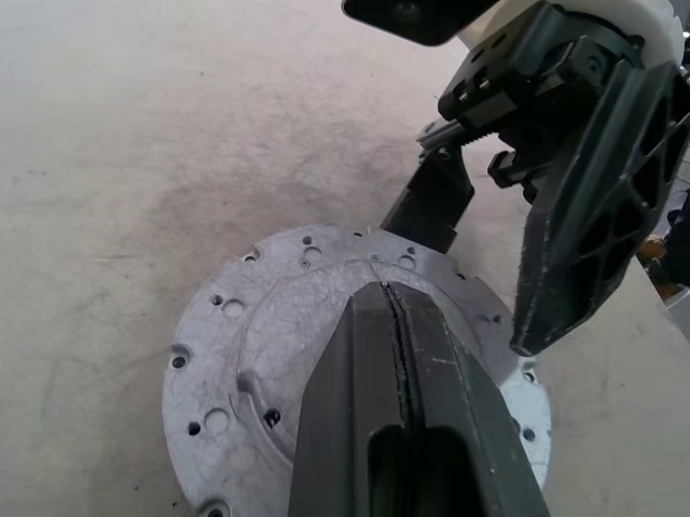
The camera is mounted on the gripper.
1. Can you tell how far the lid at <260, 367> is from the camera, in inches? Round it. Format: JSON
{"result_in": 4}
2. Can you tell how far pixel <270, 467> is from the camera, in inches? Round it. Format: JSON
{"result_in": 4}
3. Can you tell how far pixel <328, 309> is from the camera, in inches? Round it. Format: JSON
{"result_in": 5}
4. Can you tell how far pixel <112, 305> is from the camera, in inches? Round it. Format: JSON
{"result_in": 5}
5. Can you tell how far pixel <532, 344> is from the camera, in inches? Round it. Format: JSON
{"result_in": 4}
